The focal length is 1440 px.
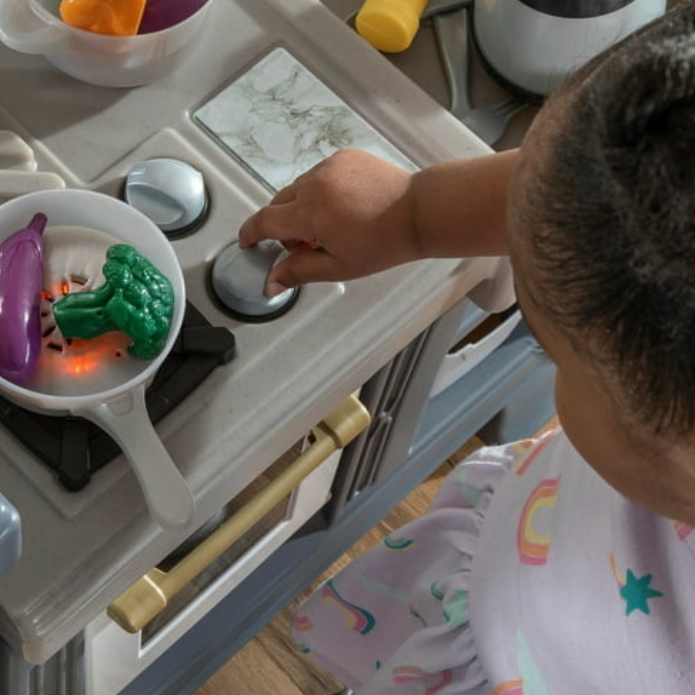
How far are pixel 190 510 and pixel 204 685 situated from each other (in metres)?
0.70

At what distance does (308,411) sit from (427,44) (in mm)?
337

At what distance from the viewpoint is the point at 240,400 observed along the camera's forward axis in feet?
2.61

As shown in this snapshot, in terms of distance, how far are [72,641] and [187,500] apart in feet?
0.58

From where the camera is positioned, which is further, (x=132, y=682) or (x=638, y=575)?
(x=132, y=682)

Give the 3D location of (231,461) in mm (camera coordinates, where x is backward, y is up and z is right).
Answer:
(-782, -62, -63)

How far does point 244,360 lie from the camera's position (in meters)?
0.80

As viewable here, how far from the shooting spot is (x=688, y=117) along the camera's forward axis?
1.43 feet

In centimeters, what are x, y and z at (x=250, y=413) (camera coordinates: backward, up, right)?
(-79, -4, -5)

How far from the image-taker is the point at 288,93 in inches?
35.2

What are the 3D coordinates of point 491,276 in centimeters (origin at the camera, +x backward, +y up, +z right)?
(-89, 4, 9)

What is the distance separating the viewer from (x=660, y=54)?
1.47 ft

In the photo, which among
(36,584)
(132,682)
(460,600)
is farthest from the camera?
(132,682)

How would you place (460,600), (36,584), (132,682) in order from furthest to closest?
(132,682)
(460,600)
(36,584)

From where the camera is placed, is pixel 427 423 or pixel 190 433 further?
pixel 427 423

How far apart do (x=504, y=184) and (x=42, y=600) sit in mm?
326

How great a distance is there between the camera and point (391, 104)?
89cm

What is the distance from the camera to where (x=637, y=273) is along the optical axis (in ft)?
1.58

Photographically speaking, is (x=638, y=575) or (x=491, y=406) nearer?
(x=638, y=575)

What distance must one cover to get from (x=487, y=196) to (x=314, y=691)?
0.76 meters

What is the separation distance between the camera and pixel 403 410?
114 centimetres

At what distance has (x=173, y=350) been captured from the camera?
0.79 meters

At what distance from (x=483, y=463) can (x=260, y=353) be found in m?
0.25
